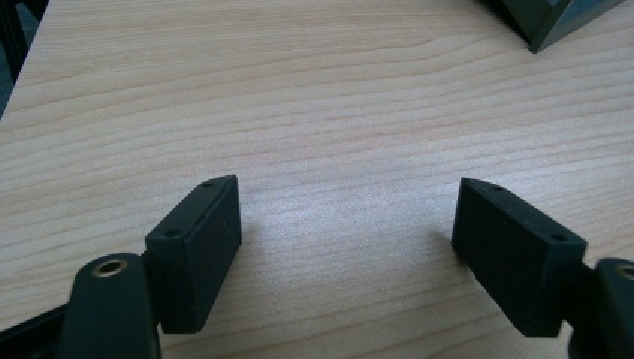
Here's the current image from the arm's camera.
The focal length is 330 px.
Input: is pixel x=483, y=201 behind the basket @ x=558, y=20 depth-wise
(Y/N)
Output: N
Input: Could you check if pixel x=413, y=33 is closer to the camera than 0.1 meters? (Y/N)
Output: N
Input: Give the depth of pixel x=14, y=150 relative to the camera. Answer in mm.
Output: About 127 millimeters
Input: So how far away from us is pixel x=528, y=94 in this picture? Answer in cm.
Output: About 14.2 centimeters
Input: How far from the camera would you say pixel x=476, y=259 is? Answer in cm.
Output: About 8.4 centimeters
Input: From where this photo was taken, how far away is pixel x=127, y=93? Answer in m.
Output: About 0.141 meters
